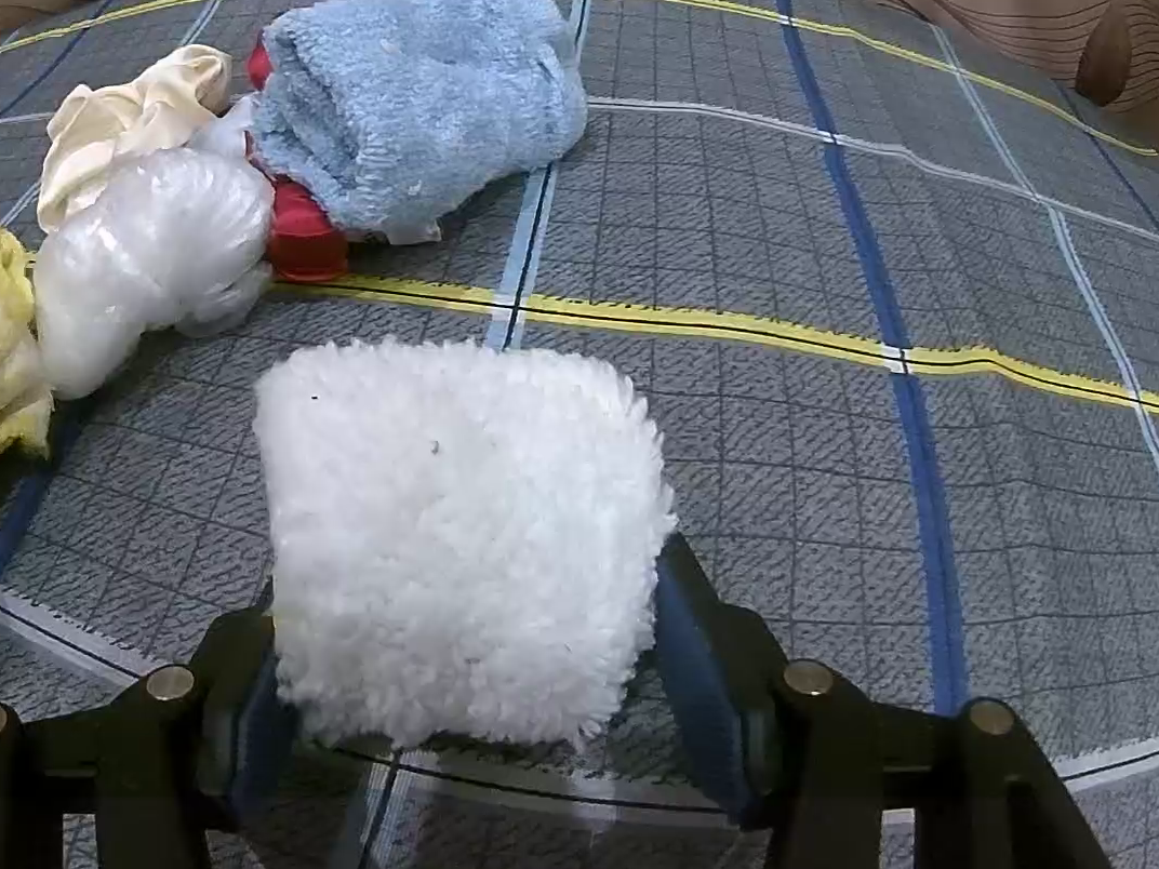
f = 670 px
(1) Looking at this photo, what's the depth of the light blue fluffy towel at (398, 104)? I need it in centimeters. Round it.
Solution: It's about 14 cm away.
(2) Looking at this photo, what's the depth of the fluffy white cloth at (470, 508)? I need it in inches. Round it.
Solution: About 4 in.
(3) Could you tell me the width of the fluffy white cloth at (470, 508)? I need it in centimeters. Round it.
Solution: Probably around 6 cm.
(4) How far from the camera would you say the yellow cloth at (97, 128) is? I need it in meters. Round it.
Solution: 0.19 m, roughly.
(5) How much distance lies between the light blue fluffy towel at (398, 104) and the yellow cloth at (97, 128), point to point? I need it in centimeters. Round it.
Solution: I'd say 13 cm.
